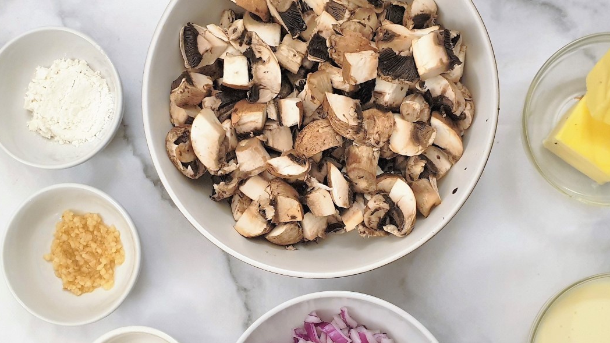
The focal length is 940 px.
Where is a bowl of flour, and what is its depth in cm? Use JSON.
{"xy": [53, 98], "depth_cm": 63.9}
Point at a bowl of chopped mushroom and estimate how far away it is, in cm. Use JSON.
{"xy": [321, 98], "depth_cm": 56.6}
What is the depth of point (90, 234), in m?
0.648
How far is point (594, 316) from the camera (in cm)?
61.9
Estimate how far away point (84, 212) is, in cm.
65.8
